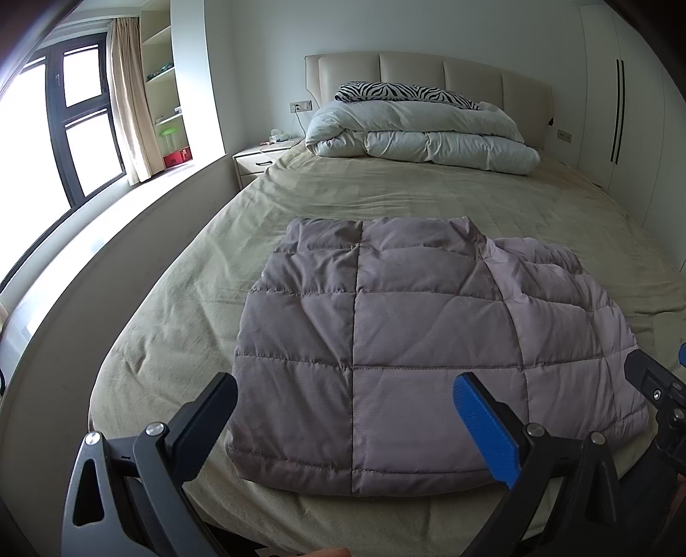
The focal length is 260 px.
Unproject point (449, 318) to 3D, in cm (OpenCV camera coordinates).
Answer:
(8.4, 1.7, 19.6)

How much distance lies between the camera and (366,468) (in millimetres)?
147

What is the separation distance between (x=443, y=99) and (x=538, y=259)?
873mm

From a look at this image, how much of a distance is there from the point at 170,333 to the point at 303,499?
0.925 feet

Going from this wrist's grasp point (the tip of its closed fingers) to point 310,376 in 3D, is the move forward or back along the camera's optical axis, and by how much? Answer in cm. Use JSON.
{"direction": "forward", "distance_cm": 5.3}

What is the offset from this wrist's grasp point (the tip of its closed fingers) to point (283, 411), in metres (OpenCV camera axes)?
(-0.042, 0.045, 0.038)

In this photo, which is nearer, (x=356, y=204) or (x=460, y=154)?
(x=356, y=204)

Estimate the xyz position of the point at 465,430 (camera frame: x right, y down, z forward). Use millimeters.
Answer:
(82, 90, 147)

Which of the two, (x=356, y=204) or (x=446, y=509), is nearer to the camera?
(x=446, y=509)

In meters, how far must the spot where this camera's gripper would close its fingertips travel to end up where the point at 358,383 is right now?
0.06

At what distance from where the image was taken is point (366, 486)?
0.14 m

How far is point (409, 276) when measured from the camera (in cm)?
23.2

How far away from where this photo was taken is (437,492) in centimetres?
14.2

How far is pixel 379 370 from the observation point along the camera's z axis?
0.18 m

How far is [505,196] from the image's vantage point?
0.63 metres

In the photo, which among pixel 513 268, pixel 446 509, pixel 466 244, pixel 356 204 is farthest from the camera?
pixel 356 204

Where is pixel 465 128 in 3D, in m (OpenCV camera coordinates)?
(0.463, -0.641, 0.763)

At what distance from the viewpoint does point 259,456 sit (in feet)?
0.51

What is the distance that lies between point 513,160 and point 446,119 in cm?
30.2

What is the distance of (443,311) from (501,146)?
37.61 inches

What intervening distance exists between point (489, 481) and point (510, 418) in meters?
0.13

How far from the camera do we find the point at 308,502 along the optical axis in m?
0.17

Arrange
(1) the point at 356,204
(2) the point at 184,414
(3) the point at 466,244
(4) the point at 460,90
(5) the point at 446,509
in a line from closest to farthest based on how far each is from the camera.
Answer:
(2) the point at 184,414
(5) the point at 446,509
(3) the point at 466,244
(1) the point at 356,204
(4) the point at 460,90

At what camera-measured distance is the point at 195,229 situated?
1.35 m

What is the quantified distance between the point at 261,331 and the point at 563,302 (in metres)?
0.30

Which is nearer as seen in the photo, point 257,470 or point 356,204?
point 257,470

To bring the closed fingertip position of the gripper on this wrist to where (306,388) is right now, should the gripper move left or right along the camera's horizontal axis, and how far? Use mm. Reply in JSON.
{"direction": "left", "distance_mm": 26}
